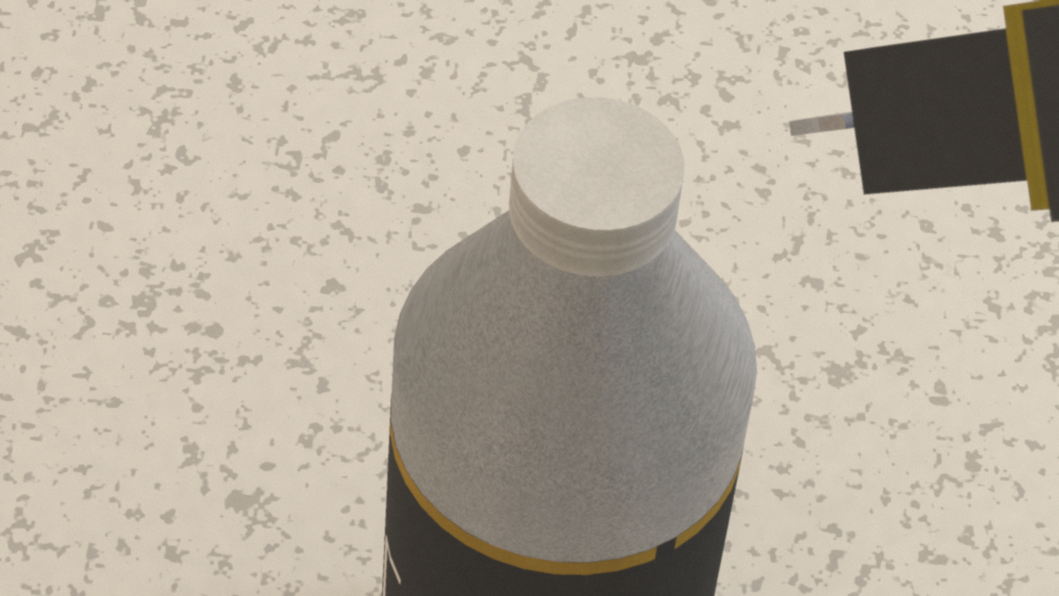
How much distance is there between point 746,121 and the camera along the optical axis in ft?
2.69

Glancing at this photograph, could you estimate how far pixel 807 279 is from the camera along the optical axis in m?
0.79

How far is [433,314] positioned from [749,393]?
6.1cm

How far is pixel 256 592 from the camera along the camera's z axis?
2.382ft

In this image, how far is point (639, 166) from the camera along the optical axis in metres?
0.56

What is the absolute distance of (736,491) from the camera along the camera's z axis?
0.75m

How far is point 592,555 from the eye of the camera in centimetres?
60.2

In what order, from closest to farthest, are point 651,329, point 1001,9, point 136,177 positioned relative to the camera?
point 651,329
point 136,177
point 1001,9

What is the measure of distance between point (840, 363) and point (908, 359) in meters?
0.02

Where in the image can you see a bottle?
[569,382]

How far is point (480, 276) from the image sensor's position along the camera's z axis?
58.6cm

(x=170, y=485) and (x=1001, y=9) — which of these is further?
(x=1001, y=9)

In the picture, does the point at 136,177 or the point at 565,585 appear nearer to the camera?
the point at 565,585

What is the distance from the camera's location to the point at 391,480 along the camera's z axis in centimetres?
63.0

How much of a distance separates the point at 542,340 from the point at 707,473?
45mm

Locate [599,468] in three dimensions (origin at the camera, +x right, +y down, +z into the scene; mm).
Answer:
(13, 31, 586)

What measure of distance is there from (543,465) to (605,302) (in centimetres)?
3.4

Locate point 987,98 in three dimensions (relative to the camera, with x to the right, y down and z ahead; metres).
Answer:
(0.060, -0.026, 0.422)
